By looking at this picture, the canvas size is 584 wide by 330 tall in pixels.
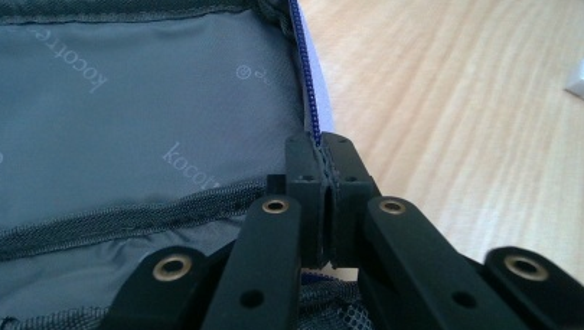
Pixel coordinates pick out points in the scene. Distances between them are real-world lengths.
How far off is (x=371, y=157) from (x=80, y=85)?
4.83 inches

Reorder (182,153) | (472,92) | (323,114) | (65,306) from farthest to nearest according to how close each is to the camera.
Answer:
(472,92) → (323,114) → (182,153) → (65,306)

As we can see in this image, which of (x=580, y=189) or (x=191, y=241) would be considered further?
(x=580, y=189)

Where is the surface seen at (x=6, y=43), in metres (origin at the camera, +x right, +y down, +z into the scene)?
(-0.113, -0.048, 0.124)

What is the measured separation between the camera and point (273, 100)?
13.4 centimetres

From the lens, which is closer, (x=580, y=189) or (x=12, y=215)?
(x=12, y=215)

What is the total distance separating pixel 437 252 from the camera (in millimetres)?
60

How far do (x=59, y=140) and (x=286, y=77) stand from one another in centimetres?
9.0

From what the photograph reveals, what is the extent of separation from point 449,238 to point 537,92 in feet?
0.346

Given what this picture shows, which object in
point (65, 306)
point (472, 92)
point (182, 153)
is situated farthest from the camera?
point (472, 92)

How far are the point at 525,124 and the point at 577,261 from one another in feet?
0.222

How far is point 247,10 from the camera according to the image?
15.9 centimetres

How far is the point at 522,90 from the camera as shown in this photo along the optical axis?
0.168m

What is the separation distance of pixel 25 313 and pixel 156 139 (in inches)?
2.51

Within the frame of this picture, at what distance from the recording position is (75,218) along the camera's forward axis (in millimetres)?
98

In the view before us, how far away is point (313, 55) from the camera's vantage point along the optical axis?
0.152 meters

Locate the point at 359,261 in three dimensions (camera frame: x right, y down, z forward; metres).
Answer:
(0.018, 0.026, 0.083)

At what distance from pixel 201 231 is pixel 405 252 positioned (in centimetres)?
6.8

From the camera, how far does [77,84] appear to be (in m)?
0.122

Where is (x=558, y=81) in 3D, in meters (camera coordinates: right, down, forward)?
(0.151, -0.047, 0.174)

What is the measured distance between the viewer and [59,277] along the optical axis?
0.094 meters

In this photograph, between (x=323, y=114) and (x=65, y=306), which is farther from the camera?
(x=323, y=114)

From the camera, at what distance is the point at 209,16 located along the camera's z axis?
0.502 ft
